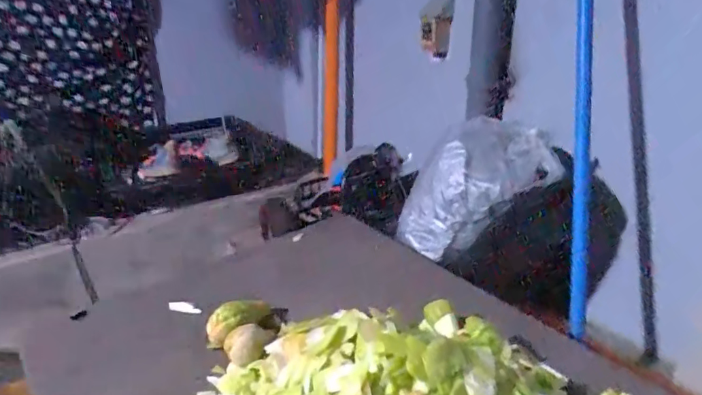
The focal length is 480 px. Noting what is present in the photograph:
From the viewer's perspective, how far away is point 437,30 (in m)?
1.38

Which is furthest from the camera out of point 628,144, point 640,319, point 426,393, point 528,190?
point 640,319

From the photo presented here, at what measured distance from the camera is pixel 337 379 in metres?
0.58

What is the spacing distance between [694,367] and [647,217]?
0.42m

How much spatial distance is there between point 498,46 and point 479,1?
15.7 cm

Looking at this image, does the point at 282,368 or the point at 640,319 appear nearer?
the point at 282,368

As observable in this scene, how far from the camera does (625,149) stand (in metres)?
1.20

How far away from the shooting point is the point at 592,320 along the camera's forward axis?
1.36 metres

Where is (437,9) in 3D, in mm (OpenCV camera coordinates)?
(237, -516, 1329)

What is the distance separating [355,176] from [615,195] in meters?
0.75

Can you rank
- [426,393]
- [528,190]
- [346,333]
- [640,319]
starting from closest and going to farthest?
[426,393] < [346,333] < [528,190] < [640,319]

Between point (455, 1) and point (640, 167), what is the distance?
25.32 inches

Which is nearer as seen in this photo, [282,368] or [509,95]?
[282,368]

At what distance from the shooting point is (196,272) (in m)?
1.25

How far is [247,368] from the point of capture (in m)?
0.73

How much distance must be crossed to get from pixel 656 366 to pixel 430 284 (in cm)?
70.1

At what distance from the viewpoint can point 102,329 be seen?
3.193 feet

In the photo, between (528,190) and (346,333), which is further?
(528,190)

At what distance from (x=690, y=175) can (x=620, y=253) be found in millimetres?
256

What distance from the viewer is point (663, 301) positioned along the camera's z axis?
1.30 metres

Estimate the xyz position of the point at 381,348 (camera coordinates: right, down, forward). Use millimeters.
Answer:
(37, 179, 573)

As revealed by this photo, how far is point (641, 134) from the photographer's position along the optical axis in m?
1.18

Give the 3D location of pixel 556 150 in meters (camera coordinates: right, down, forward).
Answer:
(0.453, -0.104, 1.062)
